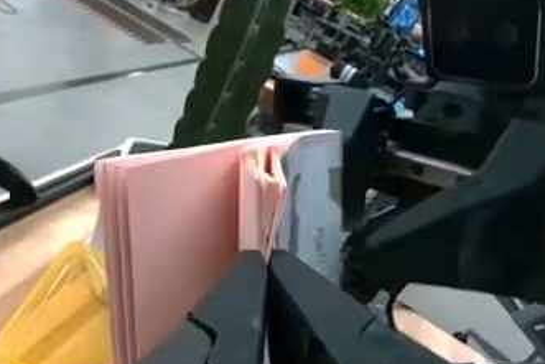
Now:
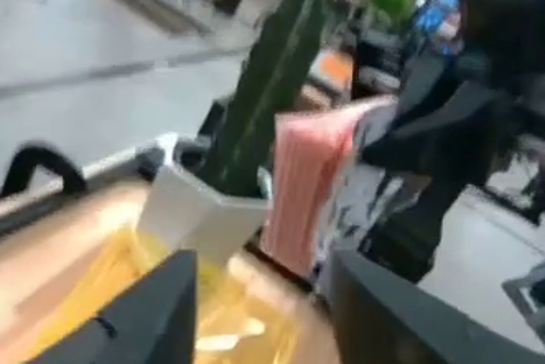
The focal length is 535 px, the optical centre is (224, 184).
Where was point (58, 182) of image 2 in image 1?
[3, 196]
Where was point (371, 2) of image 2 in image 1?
[345, 4]
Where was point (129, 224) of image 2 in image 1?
[83, 240]
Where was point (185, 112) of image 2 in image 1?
[159, 121]
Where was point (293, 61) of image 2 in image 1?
[255, 49]
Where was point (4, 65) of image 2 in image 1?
out of view
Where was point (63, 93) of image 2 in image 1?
[34, 103]
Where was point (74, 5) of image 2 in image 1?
[46, 15]
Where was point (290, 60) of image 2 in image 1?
[251, 47]
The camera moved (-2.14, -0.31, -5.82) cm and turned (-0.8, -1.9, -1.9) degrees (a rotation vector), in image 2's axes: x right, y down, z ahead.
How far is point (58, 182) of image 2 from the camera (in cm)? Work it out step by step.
In image 1: (3, 196)
Lens distortion: small
With the camera's turn undone = (3, 196) rotated by (0.8, 1.9, 1.9) degrees = (23, 181)
Disparity in x = 23 − 58 = -35 px
Pixels from centre = 23 − 224 = -201 px
Depth = (focal length × move right − pixels from centre × move ahead) ÷ disparity = (535 × (-2.14) − (-201) × (-5.82)) ÷ (-35) = (-1144.9 − 1169.82) ÷ (-35) = -2314.72 ÷ (-35) = 66.1 cm
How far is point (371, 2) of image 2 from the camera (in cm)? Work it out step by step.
In image 1: (345, 4)
Lens distortion: small
With the camera's turn undone = (345, 4) rotated by (0.8, 1.9, 1.9) degrees = (371, -1)
Disparity in y = -1 − 2 = -3 px, too small to triangulate
Depth by eye ≈ 234.4 cm
